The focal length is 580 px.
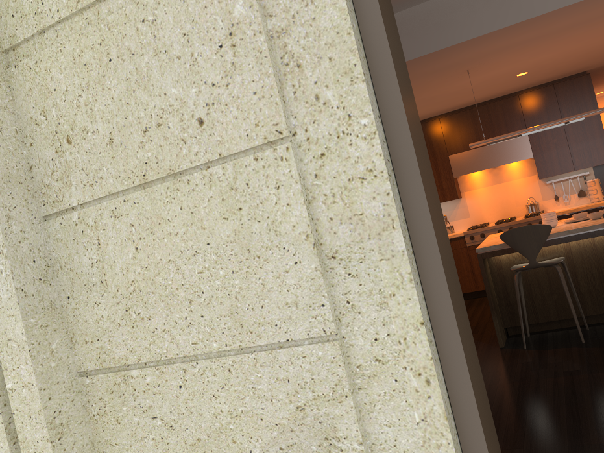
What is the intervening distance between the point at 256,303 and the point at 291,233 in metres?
0.23

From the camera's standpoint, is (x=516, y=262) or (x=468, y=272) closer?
(x=516, y=262)

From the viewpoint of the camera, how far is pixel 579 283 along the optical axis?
16.8ft

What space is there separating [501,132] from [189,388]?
6.99m

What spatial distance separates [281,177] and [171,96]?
0.42 meters

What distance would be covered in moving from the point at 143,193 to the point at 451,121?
273 inches

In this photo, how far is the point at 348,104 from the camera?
57.4 inches

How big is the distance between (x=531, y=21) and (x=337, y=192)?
3.67m

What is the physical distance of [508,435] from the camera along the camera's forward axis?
3317 millimetres

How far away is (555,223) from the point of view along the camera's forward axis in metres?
5.37

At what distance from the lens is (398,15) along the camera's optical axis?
4711mm

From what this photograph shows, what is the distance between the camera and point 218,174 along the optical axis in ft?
5.30

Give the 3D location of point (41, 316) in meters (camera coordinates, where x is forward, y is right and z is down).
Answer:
(1.87, -0.84, 0.29)

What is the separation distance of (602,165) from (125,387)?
298 inches

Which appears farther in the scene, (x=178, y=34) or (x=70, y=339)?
(x=70, y=339)

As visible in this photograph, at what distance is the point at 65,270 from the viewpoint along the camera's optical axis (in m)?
1.92

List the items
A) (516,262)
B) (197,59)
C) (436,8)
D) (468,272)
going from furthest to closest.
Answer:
(468,272), (516,262), (436,8), (197,59)

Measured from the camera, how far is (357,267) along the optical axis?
149 centimetres

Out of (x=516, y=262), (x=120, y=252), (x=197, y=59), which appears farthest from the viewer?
(x=516, y=262)

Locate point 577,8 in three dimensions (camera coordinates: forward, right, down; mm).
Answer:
(4337, 2093, -1661)

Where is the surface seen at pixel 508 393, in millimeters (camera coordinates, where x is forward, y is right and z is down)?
(3981, 1435, 1158)

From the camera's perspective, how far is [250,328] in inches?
63.7

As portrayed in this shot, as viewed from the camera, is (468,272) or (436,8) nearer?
(436,8)
